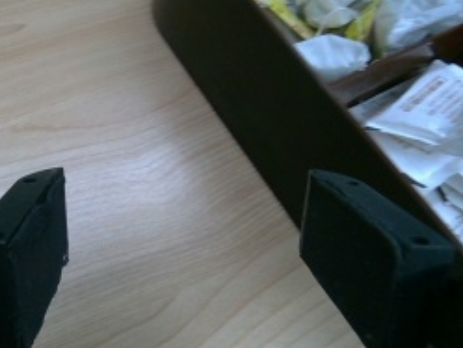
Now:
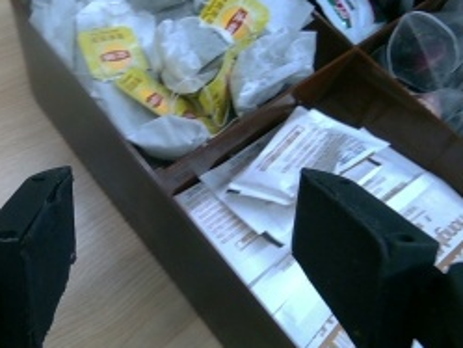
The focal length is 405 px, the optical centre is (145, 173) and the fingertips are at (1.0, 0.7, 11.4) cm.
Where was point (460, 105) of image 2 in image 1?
out of view
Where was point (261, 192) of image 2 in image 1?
[403, 132]
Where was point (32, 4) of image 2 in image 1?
out of view
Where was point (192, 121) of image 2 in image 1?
[353, 43]
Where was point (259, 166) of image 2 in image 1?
[403, 107]
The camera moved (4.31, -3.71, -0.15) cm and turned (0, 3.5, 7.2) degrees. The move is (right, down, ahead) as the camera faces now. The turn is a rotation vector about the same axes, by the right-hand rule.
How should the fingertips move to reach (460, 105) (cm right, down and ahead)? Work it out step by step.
In image 1: out of view, so can't triangulate
Depth ≈ 19.9 cm
Right of the camera ≈ 15.7 cm
Down from the camera ≈ -3.4 cm
From the fingertips = (right, down, depth) − fingertips = (15.7, -3.4, 19.9) − (1.0, 0.7, 11.4) = (14.7, -4.1, 8.5) cm
If I closed now, would that point be between the fingertips? no
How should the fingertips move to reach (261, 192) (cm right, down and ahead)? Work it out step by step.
In image 1: (403, 132)
Lens distortion: small
Corrected for the turn = (403, 132) rotated by (0, -3.5, -7.2) degrees = (363, 104)
Disparity in x = 363 − 261 = 102 px
Pixels from centre = 363 − 145 = 218 px
Depth = (focal length × move right − pixels from centre × move ahead) ÷ disparity = (405 × 4.31 − 218 × (-0.15)) ÷ 102 = (1745.55 − (-32.7)) ÷ 102 = 1778.25 ÷ 102 = 17.4 cm
Right of the camera = (x − centre x) × depth ÷ focal length = (261 − 145) × 17.4 ÷ 405 = 5.0 cm
Down from the camera = (y − centre y) × depth ÷ focal length = (192 − 173) × 17.4 ÷ 405 = 0.8 cm
From the fingertips = (right, down, depth) − fingertips = (5.0, 0.8, 17.4) − (1.0, 0.7, 11.4) = (4.0, 0.1, 6.0) cm
If I closed now, would that point be between the fingertips? no
